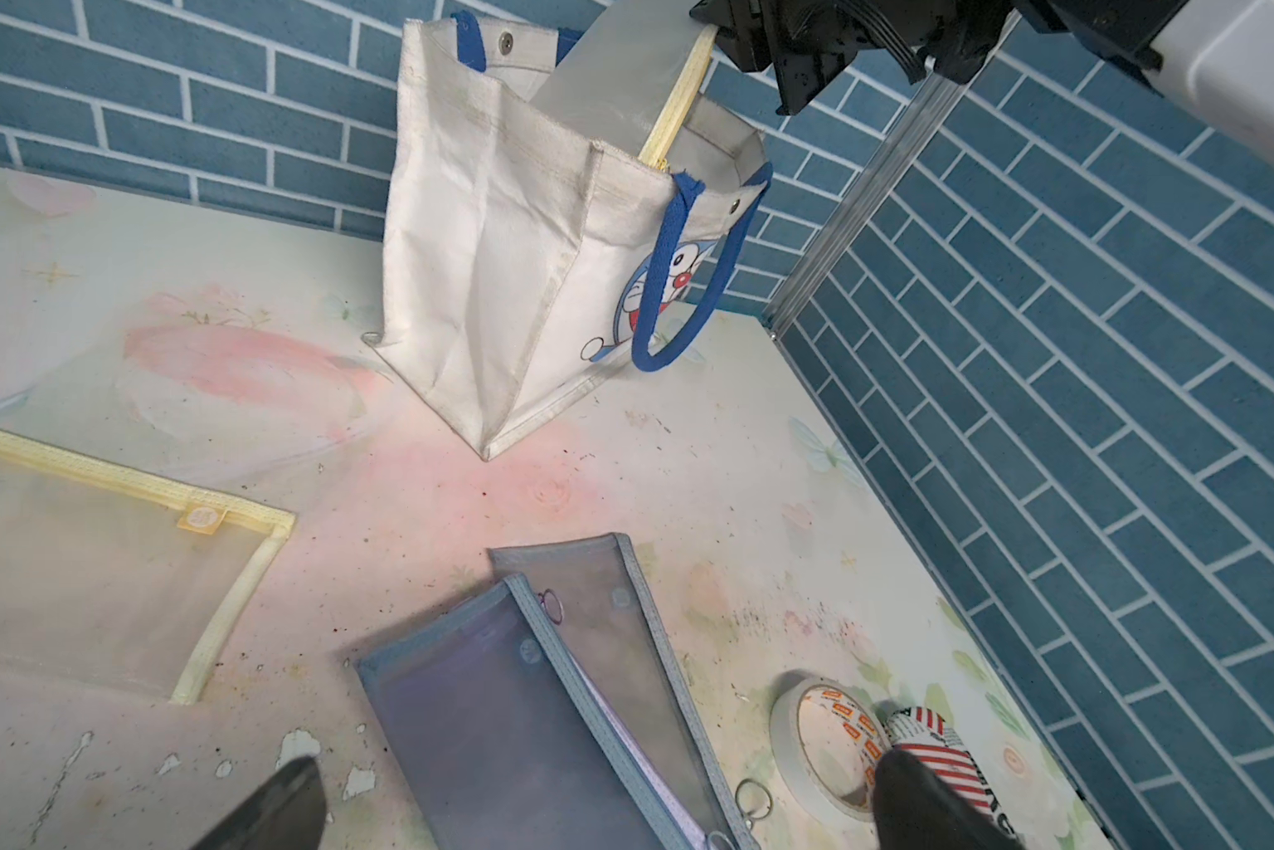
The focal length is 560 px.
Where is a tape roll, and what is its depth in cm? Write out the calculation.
Pixel: (824, 728)
Opposite edges: (811, 814), (839, 687)
Apparent span = √((839 - 811)² + (814 - 687)²) = 130 px
Physical span ≈ 9.1 cm
Depth = focal length · physical span / apparent span = 560 · 9.1 / 130 = 39.2 cm
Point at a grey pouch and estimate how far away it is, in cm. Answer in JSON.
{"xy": [552, 825], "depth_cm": 32.0}
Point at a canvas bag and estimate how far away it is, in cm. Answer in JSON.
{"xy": [530, 223], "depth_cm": 37.0}
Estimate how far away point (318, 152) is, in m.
0.53
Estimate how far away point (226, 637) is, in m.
0.31
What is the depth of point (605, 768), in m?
0.35
